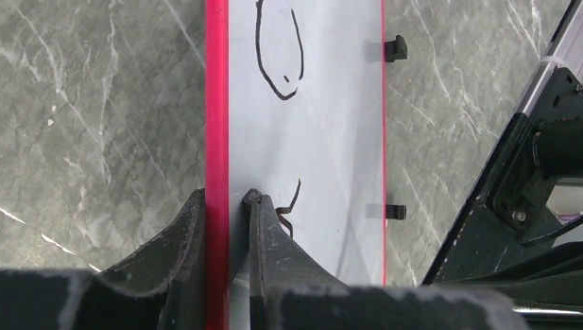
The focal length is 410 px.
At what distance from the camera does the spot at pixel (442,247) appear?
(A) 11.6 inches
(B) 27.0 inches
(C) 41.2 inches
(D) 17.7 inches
D
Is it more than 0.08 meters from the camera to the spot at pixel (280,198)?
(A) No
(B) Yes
B
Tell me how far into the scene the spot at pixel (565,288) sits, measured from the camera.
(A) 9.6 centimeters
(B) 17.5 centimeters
B
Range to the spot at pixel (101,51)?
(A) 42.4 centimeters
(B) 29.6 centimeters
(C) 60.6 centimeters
B
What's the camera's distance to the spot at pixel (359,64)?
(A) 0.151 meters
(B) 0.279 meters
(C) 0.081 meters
B
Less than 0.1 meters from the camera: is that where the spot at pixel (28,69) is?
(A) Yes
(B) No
B
